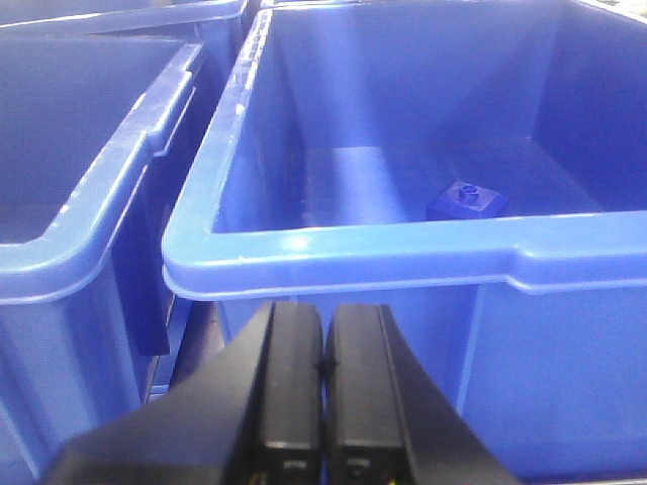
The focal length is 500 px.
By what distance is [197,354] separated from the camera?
0.355 meters

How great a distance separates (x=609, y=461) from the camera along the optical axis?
0.821 ft

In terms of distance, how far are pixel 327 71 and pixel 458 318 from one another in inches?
17.44

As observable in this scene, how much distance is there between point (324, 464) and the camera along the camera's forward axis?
0.260 ft

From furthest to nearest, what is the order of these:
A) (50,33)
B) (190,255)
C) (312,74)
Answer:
1. (312,74)
2. (50,33)
3. (190,255)

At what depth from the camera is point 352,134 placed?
0.620 meters

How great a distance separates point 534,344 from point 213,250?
0.426 ft

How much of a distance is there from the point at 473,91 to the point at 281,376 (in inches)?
22.34

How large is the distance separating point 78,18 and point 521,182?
0.464 metres

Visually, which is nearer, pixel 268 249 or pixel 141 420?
pixel 141 420

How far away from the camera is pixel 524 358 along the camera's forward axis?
0.667 ft

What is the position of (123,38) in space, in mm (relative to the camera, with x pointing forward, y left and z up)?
(455, 170, 164)

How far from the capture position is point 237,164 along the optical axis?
0.238 m

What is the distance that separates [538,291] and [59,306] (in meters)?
0.170

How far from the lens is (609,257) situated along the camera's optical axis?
0.534 ft

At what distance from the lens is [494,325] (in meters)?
0.191

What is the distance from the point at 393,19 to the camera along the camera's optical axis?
21.80 inches

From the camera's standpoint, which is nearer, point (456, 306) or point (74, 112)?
point (456, 306)

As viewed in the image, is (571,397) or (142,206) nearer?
(571,397)

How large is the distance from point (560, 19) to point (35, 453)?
1.968 feet

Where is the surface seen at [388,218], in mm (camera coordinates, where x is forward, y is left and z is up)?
(484, -74, 2)

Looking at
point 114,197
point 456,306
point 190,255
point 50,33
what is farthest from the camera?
point 50,33

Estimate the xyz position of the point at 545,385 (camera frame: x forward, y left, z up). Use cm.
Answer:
(21.4, -9.9, -7.0)
